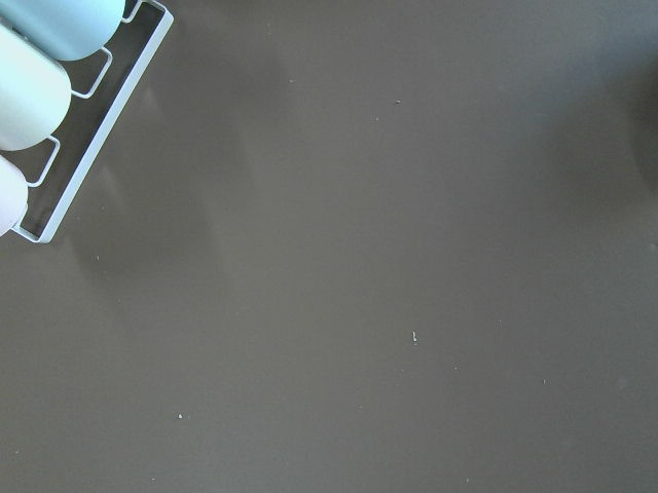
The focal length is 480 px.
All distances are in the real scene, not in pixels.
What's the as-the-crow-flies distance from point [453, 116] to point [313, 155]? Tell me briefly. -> About 11.8 centimetres apart.
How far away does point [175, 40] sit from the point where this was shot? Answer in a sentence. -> Its depth is about 40.3 centimetres.
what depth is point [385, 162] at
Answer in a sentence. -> I'd say 38.9 centimetres.
